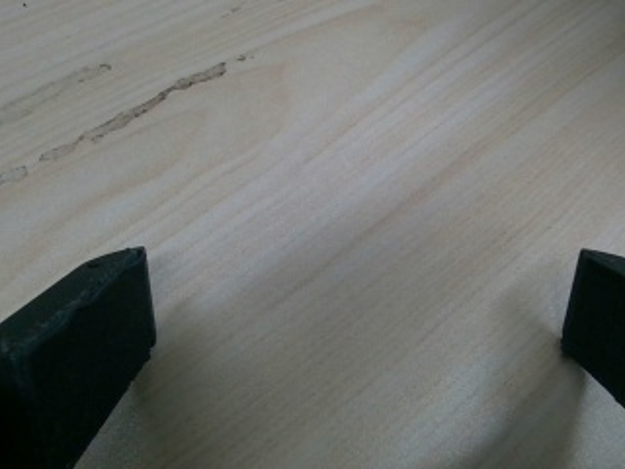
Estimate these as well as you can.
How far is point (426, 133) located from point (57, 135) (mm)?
Approx. 112 mm

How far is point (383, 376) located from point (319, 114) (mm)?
Approx. 80 mm

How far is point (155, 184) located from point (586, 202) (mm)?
Approx. 124 mm

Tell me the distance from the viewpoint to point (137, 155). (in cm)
Approx. 12.6 cm

